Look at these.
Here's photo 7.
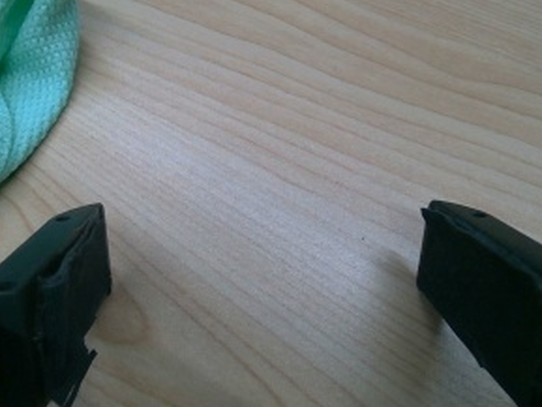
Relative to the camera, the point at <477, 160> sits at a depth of 12.6 centimeters.
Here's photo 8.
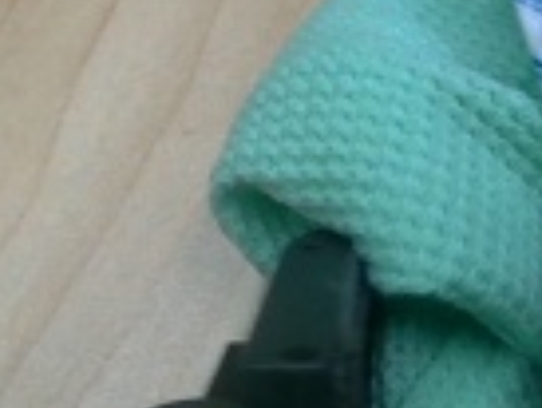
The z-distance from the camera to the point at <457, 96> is 9.6 centimeters.
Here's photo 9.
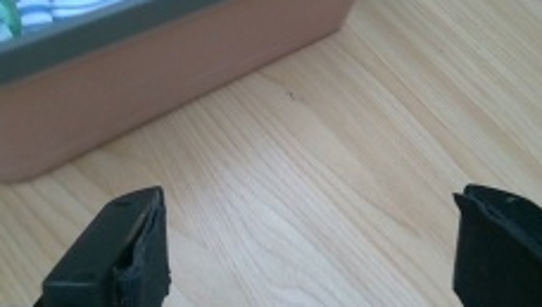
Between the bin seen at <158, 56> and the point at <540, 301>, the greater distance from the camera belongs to the bin seen at <158, 56>.
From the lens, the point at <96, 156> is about 25.1 centimeters away.
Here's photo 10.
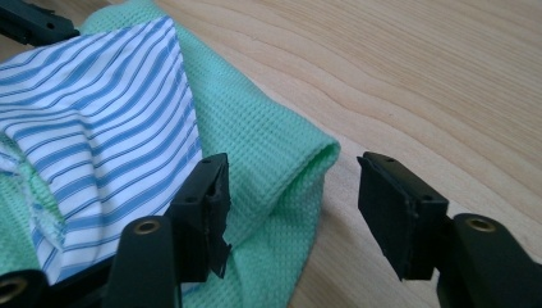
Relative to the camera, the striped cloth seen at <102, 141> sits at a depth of 10.8 centimeters.
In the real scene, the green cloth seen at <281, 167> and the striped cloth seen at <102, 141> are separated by 7.2 centimeters, point to point.
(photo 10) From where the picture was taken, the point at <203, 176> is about 7.7 centimeters away.
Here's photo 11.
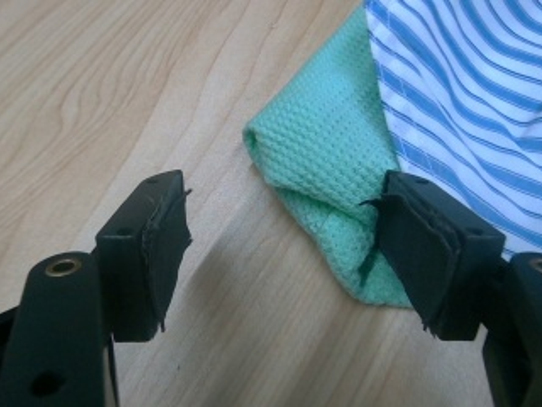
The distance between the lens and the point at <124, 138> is 13.6 centimeters.
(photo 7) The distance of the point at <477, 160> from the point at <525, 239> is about 5.9 centimeters.
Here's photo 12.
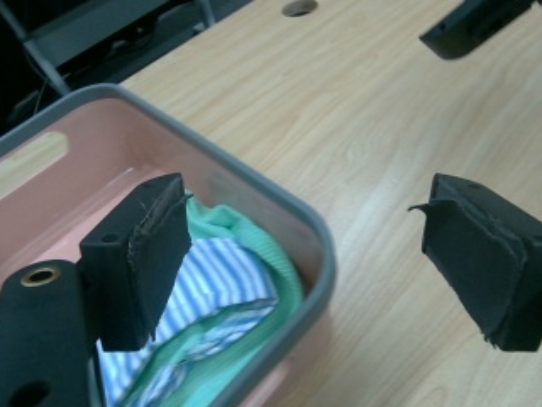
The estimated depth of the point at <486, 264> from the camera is 8.0 centimeters.
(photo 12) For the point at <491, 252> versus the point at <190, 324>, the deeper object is the point at <190, 324>.
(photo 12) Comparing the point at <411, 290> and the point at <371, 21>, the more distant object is the point at <371, 21>.
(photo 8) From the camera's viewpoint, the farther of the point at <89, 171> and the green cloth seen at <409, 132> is the point at <89, 171>.
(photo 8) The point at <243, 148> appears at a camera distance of 10.0 centimeters.
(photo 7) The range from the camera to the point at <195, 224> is 10.8 centimeters.
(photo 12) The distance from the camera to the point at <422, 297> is 22.7 centimeters.
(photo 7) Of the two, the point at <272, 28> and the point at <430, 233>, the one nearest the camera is the point at <430, 233>.
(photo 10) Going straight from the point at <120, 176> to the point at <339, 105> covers 10.8 centimeters.
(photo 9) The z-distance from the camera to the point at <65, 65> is 18.8 centimeters.
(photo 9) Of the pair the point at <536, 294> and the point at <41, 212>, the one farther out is the point at <41, 212>.
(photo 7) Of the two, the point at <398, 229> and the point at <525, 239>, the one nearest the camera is the point at <525, 239>.
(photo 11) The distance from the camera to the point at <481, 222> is 7.1 centimeters.
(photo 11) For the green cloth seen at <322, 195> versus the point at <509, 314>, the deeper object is the green cloth seen at <322, 195>.
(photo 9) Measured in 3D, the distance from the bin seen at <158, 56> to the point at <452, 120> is 18.6 centimeters.
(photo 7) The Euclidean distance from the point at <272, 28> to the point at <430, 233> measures 9.8 centimeters.
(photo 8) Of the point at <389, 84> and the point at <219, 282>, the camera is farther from the point at <219, 282>.
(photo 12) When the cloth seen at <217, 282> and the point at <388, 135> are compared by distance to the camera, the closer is the cloth seen at <217, 282>.
